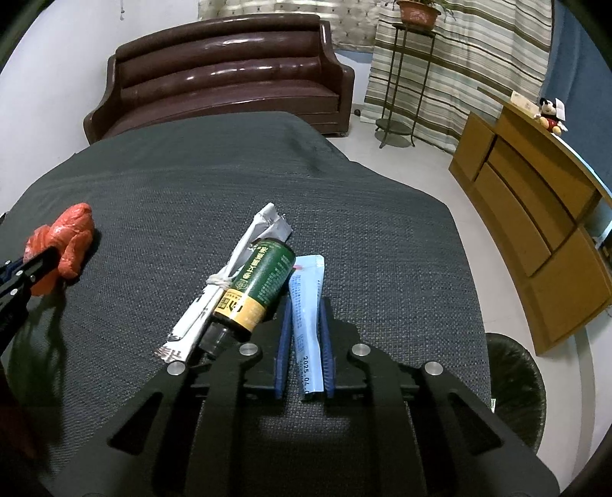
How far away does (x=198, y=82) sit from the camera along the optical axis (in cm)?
129.9

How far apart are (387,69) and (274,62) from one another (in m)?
0.887

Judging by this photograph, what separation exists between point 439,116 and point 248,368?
198.6 centimetres

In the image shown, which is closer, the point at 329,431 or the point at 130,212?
the point at 329,431

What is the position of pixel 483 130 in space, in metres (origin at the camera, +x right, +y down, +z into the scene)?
(0.992, -0.665, 0.922)

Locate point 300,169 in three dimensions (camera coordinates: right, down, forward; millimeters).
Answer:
(-7, -83, 238)

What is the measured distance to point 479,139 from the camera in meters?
0.985

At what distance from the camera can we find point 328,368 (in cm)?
7.3

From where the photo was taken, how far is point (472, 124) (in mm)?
1010

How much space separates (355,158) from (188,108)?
1.108 meters

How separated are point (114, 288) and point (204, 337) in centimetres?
9.2

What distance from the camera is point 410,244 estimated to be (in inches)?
6.38

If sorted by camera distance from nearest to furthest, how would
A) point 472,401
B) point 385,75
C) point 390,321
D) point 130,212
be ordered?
point 472,401 < point 390,321 < point 130,212 < point 385,75

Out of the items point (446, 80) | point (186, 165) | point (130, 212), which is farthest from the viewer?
point (446, 80)

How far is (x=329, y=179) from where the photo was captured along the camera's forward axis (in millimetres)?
213

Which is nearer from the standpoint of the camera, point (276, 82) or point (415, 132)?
point (276, 82)

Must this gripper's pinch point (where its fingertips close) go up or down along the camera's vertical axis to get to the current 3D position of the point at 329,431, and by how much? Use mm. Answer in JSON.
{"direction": "down", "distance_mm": 49}

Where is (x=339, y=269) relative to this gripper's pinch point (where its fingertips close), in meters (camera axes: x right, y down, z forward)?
(0.019, -0.023, 0.017)

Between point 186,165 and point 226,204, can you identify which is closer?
point 226,204

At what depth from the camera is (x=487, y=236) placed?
1.003 meters

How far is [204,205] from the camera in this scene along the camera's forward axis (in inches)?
7.07

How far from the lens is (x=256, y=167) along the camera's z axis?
0.229 m

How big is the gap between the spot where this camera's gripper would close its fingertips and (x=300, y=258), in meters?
0.034

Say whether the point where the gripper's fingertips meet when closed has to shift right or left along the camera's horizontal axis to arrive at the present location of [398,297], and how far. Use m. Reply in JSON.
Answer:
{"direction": "right", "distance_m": 0.055}

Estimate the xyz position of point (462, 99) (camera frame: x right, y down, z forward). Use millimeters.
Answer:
(1139, -1094, 1185)

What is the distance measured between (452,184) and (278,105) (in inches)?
47.84

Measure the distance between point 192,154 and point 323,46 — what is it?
5.934 ft
